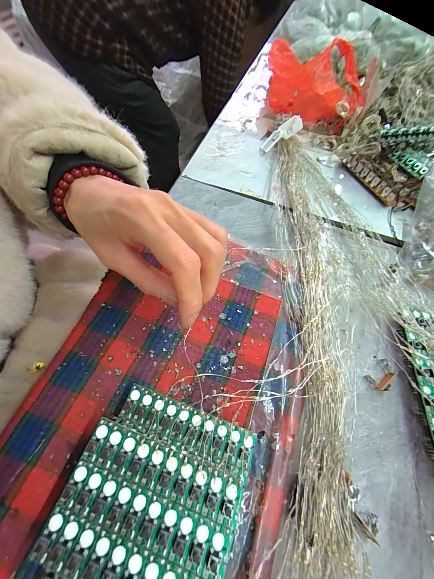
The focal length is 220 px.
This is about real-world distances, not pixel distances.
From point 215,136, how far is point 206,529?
0.41m

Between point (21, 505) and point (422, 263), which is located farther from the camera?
point (422, 263)

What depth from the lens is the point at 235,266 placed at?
0.22 metres

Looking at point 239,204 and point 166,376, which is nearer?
point 166,376

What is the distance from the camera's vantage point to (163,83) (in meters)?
1.28

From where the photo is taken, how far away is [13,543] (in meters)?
0.13

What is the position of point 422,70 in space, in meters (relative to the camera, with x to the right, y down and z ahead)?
(0.268, -0.285, 0.280)

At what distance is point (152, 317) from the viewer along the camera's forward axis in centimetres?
19.4

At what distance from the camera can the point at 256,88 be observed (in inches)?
14.84

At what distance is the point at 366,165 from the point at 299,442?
31.7 centimetres

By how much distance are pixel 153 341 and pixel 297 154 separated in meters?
0.29

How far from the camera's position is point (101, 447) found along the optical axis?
0.13m

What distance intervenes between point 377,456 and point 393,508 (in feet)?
0.10

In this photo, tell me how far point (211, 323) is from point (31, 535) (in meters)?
0.17

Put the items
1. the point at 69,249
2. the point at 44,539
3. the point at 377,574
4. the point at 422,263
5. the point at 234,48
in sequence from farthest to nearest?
the point at 234,48, the point at 69,249, the point at 422,263, the point at 377,574, the point at 44,539

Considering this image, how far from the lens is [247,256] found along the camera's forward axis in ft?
0.74

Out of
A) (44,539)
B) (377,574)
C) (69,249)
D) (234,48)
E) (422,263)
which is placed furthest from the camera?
(234,48)

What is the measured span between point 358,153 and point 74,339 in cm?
38.1

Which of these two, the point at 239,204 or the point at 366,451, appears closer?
the point at 366,451

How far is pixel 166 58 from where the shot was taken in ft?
2.23

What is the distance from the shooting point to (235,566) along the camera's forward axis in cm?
13.2

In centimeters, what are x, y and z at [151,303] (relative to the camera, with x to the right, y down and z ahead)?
(-6.0, 1.3, 20.0)

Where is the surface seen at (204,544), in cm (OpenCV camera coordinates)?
(-0.7, 13.7, 11.5)
